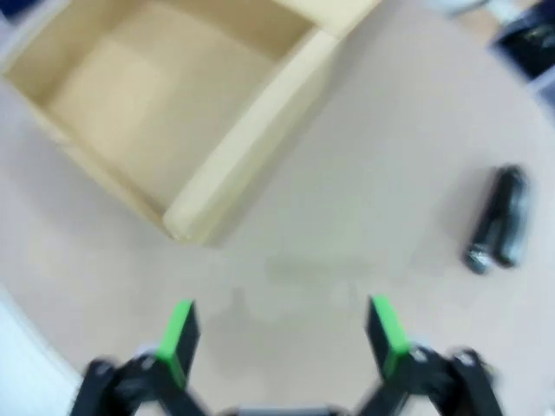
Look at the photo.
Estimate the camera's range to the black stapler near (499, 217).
Looks like 9.6 inches.
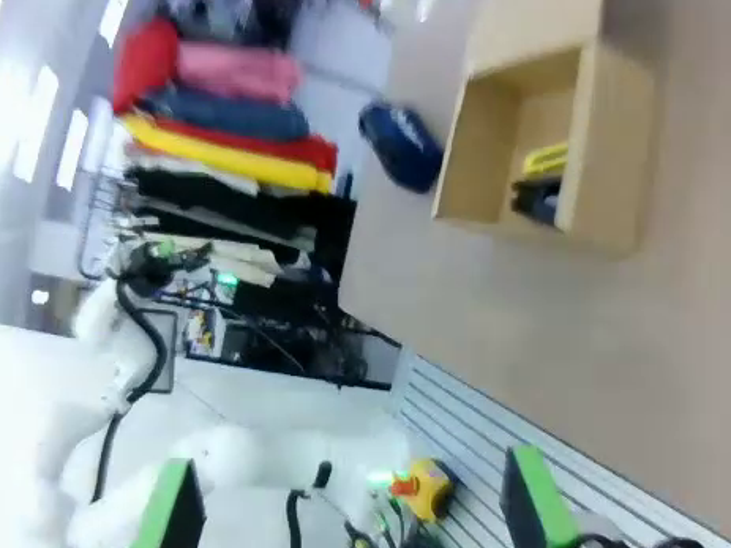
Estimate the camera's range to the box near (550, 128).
Looks like 25.0 inches.
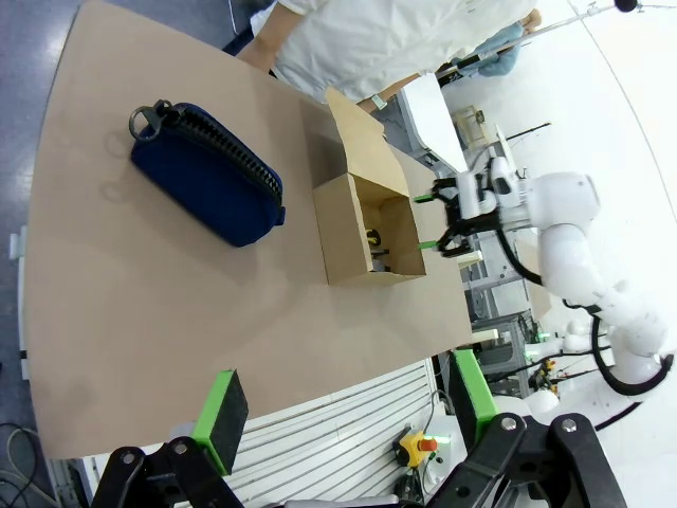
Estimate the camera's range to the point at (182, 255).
Looks like 17.7 inches.
